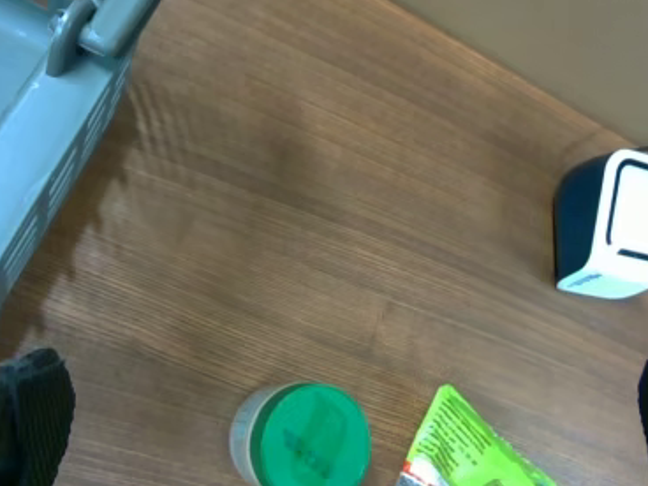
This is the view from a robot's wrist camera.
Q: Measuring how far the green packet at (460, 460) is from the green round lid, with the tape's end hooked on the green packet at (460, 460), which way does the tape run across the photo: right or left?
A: Left.
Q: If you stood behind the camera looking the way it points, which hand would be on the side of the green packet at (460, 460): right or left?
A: Right.
